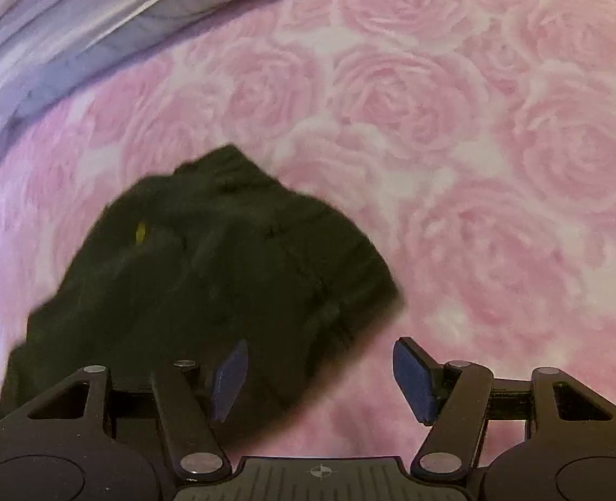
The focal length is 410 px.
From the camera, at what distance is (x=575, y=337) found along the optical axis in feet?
0.708

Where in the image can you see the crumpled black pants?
(207,274)

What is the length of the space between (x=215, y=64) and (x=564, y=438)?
441 millimetres

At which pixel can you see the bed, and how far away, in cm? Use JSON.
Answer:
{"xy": [539, 175], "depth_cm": 25.7}

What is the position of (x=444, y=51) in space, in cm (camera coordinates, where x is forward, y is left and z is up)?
(31.5, -11.9, 17.6)

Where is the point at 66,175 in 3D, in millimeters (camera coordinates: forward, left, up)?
(431, 297, 91)

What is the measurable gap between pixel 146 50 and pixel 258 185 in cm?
30.2

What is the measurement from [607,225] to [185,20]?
472 millimetres

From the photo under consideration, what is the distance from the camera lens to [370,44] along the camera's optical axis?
13.49 inches

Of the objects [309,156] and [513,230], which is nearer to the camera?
[513,230]

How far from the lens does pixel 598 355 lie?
0.675ft

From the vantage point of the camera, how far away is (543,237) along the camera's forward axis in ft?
0.800

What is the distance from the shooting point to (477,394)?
7.8 centimetres

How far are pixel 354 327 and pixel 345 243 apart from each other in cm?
5.6

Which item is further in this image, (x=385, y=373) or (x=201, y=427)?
(x=385, y=373)

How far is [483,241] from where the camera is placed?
0.846 ft

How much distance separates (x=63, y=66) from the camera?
0.439 m

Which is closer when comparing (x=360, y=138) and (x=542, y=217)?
(x=542, y=217)

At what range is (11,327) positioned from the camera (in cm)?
38.9
